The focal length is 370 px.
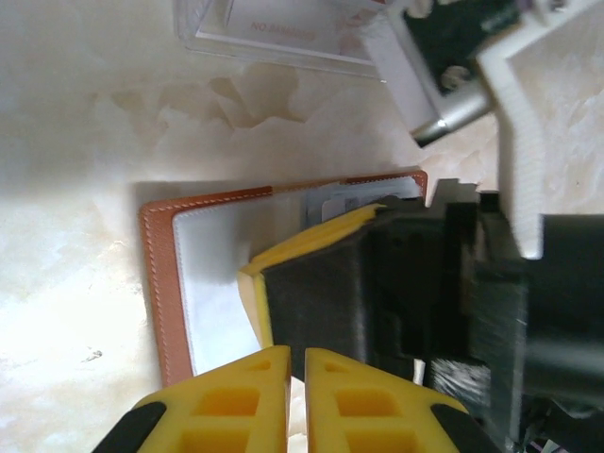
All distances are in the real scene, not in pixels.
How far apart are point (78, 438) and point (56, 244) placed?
8.7cm

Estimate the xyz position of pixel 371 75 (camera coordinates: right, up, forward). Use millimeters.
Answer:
(37, 76, 183)

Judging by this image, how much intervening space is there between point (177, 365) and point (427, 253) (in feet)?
0.408

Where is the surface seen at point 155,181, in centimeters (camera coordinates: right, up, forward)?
(-5.5, 1.9, 14.5)

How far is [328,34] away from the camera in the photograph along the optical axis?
16.5 centimetres

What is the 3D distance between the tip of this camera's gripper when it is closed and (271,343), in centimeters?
3.5

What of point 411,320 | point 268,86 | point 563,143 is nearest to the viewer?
point 411,320

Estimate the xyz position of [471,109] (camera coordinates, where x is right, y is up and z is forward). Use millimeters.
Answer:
(45, 31, 94)

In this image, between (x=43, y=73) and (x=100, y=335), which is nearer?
(x=43, y=73)

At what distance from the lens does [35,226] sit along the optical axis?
0.129m

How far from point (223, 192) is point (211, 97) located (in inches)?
1.52

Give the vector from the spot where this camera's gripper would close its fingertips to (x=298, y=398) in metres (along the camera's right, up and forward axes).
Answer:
(0.001, -0.065, 0.123)

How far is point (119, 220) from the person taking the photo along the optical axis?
5.59 inches

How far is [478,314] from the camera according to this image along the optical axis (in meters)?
0.078

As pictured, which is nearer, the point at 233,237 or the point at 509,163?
the point at 509,163

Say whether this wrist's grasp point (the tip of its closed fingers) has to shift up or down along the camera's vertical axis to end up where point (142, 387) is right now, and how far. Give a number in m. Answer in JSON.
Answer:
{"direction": "down", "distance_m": 0.037}

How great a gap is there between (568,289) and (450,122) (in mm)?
52

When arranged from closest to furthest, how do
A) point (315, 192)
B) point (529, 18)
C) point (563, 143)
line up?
1. point (529, 18)
2. point (315, 192)
3. point (563, 143)

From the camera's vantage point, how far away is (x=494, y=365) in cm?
8.0

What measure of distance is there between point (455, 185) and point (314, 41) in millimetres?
87

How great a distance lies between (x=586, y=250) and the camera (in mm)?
96

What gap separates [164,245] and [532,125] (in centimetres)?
13.1

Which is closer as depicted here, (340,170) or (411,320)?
(411,320)

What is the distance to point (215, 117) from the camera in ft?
0.492

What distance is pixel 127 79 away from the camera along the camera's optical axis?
0.429 ft

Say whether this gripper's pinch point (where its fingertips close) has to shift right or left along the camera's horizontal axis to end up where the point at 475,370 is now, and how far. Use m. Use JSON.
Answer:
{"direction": "right", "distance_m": 0.039}

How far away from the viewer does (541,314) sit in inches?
3.72
